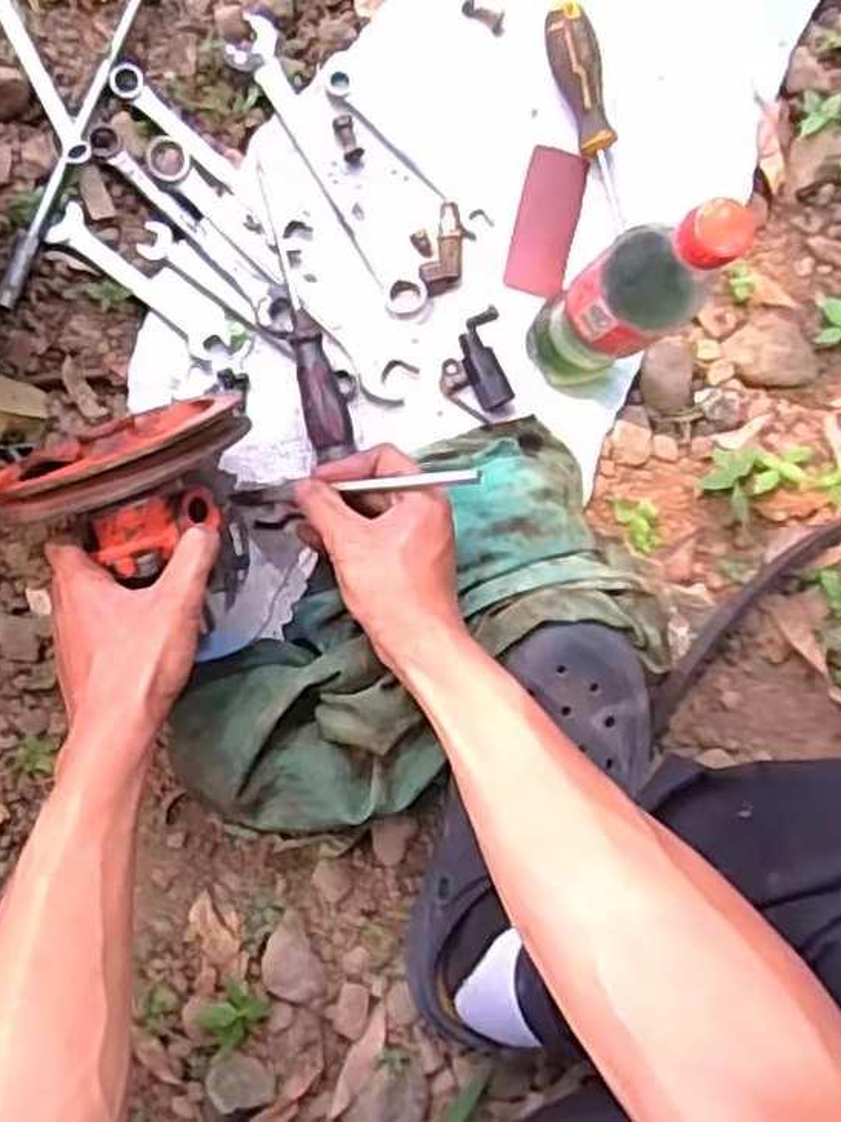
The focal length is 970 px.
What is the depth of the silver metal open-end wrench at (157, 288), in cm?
61.8
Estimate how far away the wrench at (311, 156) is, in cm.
63.1
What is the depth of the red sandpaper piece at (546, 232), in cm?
65.6
